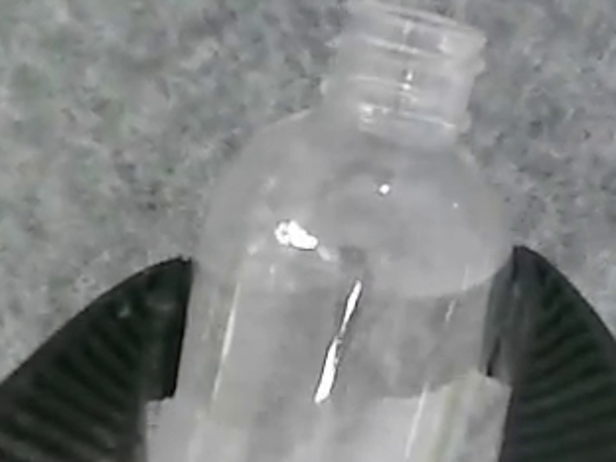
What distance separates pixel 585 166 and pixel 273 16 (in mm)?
70

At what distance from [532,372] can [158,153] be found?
73 mm

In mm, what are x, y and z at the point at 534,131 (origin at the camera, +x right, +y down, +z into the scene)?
(44, -19, 169)

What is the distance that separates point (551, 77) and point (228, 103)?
6.2 cm

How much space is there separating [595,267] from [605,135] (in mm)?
29

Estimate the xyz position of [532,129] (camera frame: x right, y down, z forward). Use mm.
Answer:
(43, -19, 169)

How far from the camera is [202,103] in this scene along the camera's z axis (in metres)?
0.150

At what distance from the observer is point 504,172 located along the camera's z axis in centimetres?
17.1

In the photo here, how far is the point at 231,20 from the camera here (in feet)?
0.479

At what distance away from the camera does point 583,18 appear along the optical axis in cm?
16.2

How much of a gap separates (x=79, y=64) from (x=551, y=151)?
0.294ft

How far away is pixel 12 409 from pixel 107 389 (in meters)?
0.010

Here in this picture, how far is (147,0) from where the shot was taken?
0.142 metres

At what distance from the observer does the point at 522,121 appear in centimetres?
16.8

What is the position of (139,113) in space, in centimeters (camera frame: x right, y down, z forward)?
(-2.8, -2.0, 14.8)

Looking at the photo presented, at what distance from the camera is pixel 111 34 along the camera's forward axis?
14.3 centimetres

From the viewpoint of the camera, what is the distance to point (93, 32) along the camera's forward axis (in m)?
0.142

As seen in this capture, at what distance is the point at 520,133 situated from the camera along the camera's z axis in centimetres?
16.9
